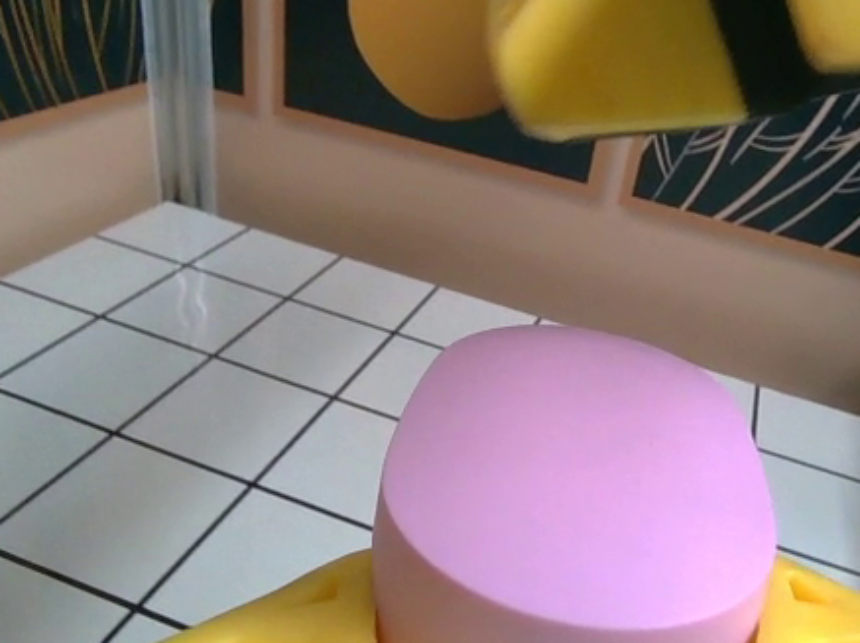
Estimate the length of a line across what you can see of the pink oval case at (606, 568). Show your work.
Actual size ≈ 3.4 cm
Opposite edges: (377, 507), (760, 609)
Size in the image = √((760 − 377)² + (609 − 507)²) = 396 px
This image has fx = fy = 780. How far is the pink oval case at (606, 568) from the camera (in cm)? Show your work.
Distance = focal length × actual size / size in the image = 780 × 3.4 / 396 = 6.7 cm
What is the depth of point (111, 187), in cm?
72.7
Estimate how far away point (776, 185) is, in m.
0.67
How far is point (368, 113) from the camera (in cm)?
73.6
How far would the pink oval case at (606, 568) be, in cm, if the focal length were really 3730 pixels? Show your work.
Distance = focal length × actual size / size in the image = 3730 × 3.4 / 396 = 32.0 cm
